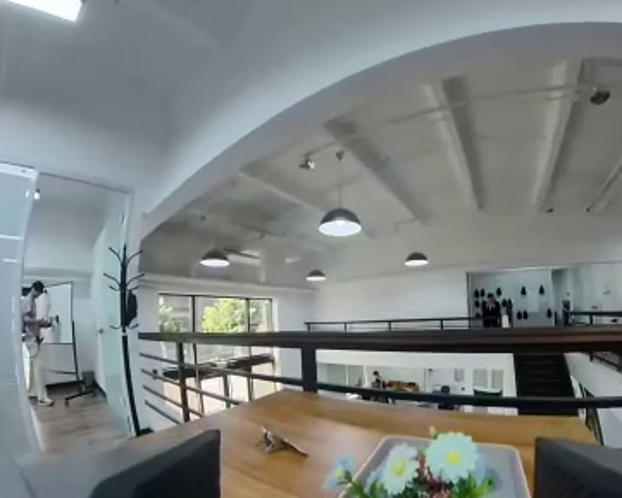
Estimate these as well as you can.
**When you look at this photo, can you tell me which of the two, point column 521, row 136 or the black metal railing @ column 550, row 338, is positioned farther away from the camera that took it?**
Point column 521, row 136

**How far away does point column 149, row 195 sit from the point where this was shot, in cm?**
281.4 centimetres

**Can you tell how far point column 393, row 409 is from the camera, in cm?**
63.5 centimetres

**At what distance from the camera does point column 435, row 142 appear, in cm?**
387.2 centimetres

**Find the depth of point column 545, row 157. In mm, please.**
3402 millimetres

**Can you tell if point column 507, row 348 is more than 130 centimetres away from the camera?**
No

